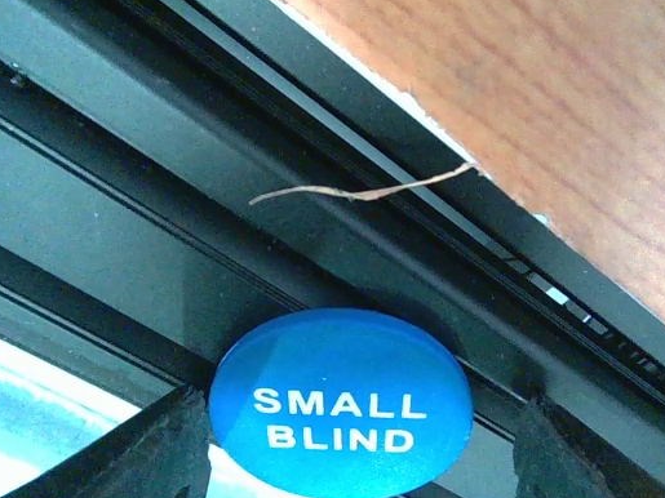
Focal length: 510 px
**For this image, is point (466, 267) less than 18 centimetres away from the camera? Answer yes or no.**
Yes

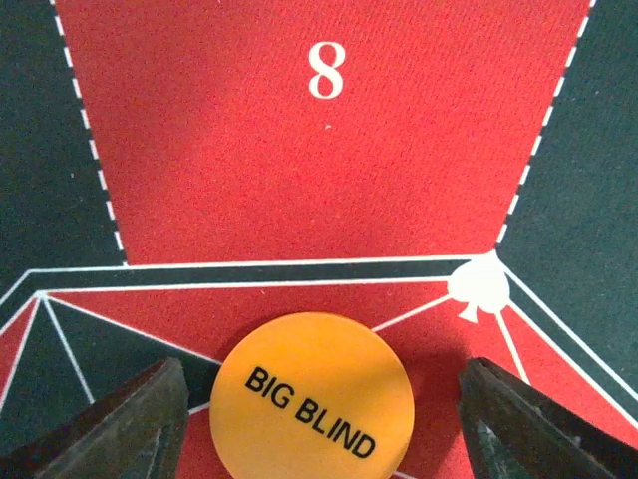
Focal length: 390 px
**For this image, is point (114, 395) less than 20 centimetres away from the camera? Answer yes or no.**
Yes

